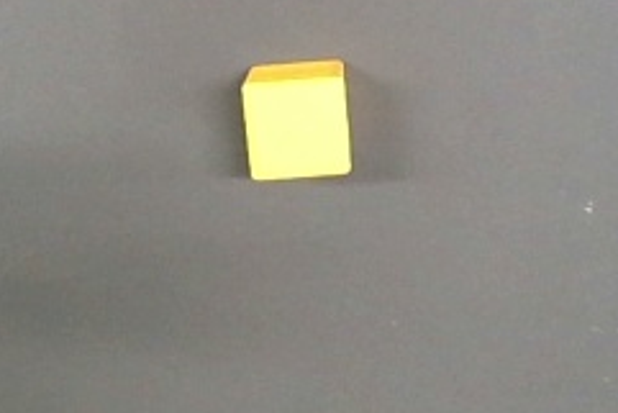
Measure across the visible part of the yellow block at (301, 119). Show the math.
Real size ≈ 4.9 cm
Endpoints: (247, 124), (347, 116)
Apparent size = √((347 − 247)² + (124 − 116)²) = 100 px
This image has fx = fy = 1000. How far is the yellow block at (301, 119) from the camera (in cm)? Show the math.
Depth = focal length × real size / apparent size = 1000 × 4.9 / 100 = 49.0 cm
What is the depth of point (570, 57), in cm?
52.8
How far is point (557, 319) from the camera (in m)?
0.563
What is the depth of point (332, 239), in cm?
55.9
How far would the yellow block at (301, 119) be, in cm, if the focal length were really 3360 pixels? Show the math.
Depth = focal length × real size / apparent size = 3360 × 4.9 / 100 = 164.6 cm
